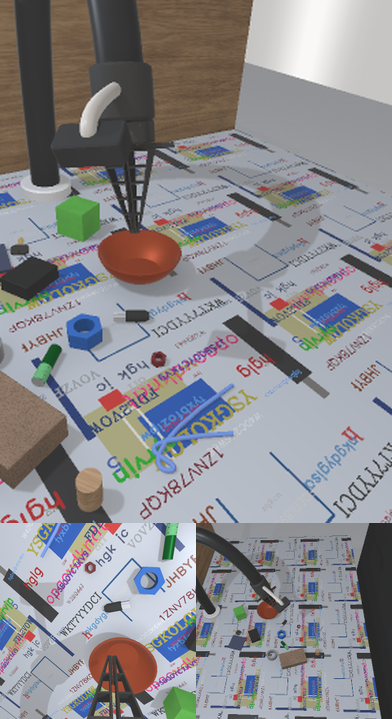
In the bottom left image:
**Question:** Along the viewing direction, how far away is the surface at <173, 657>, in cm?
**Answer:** Depth: 25 cm.

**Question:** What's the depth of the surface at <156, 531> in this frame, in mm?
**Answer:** Around 191 mm.

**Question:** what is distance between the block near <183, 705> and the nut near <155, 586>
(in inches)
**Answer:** Roughly 8 in.

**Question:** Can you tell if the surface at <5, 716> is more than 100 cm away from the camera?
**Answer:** No

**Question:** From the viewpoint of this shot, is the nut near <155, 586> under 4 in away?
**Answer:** No

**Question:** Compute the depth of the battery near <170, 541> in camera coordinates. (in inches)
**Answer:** Estimated at 7 in.

